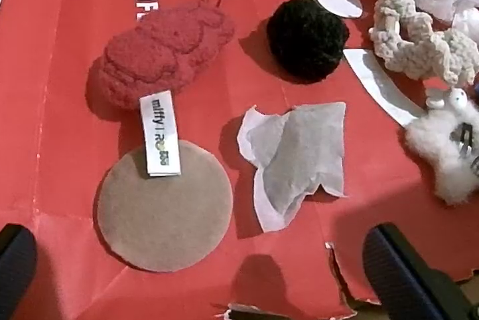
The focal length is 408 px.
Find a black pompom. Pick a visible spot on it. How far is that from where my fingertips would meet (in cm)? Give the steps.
Where the fingertips would meet: at (197, 218), depth ~ 13.1 cm
Black pompom: at (307, 40), depth ~ 18.0 cm
Forward = object depth - fingertip depth = 18.0 - 13.1 = 4.9 cm
Right of the fingertips ~ 5.0 cm
Down from the fingertips ~ -6.7 cm
Total distance = sqrt(forward**2 + right**2 + down**2) = sqrt(4.9**2 + 5.0**2 + (-6.7)**2) = 9.7 cm
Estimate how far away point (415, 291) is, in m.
0.075
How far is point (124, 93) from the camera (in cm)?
16.7
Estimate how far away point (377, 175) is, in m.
0.171
